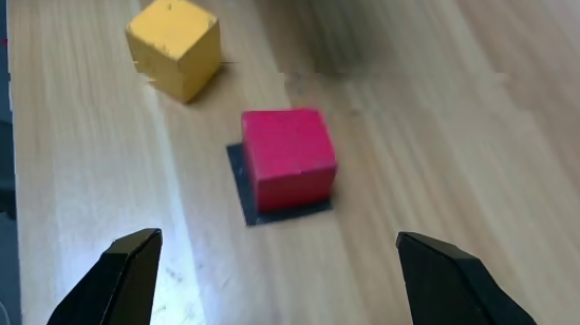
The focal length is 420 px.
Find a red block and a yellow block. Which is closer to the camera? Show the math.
Red block: at (288, 153), depth ≈ 20.3 cm
Yellow block: at (173, 37), depth ≈ 23.5 cm
Compare the depths: 20.3 < 23.5
Answer: red block
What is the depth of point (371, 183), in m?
0.24
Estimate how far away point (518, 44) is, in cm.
27.6
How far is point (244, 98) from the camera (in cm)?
26.5
